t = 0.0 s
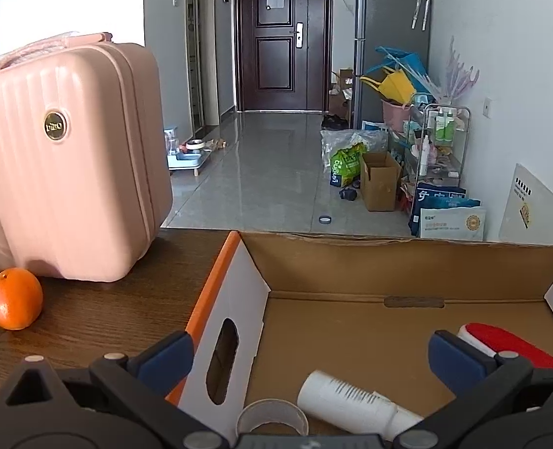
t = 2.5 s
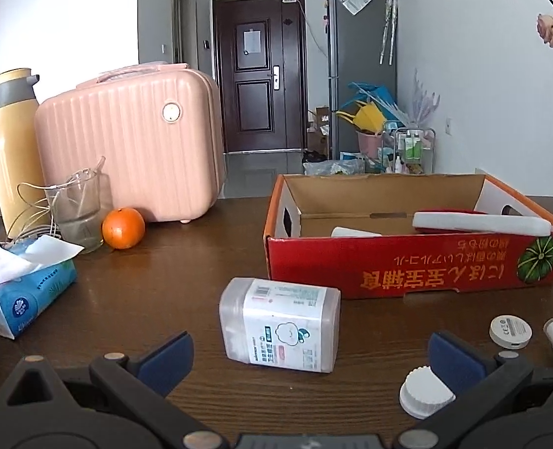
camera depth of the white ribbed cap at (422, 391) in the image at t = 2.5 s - 21.9 centimeters.
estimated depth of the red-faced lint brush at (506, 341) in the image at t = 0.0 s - 21.7 centimeters.
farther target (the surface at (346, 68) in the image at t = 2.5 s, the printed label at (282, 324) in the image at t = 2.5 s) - The surface at (346, 68) in the image at t = 2.5 s.
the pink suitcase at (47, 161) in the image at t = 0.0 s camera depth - 28.2 centimeters.
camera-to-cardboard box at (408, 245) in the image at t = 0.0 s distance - 29.6 centimeters.
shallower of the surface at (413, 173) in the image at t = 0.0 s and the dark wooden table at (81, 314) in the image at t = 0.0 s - The dark wooden table at (81, 314) in the image at t = 0.0 s.
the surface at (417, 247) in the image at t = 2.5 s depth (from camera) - 32.3 centimeters.
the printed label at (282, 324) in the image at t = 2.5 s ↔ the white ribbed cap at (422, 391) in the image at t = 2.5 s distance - 10.9 centimeters.
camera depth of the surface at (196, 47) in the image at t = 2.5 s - 379.0 centimeters.
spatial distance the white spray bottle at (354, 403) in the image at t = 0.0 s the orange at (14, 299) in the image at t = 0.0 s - 31.3 centimeters.
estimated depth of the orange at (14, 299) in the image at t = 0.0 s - 28.4 centimeters.
